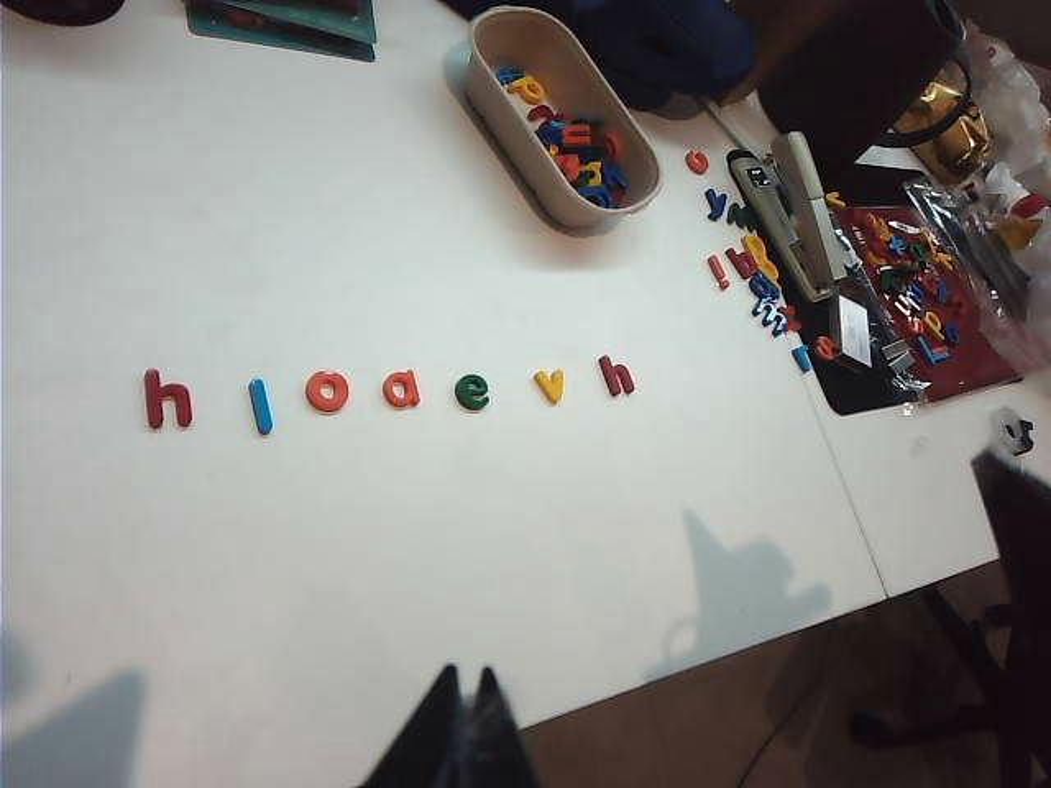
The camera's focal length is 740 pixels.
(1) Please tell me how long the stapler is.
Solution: 14.7 centimeters end to end.
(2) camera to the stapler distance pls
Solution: I'd estimate 73.6 centimeters.
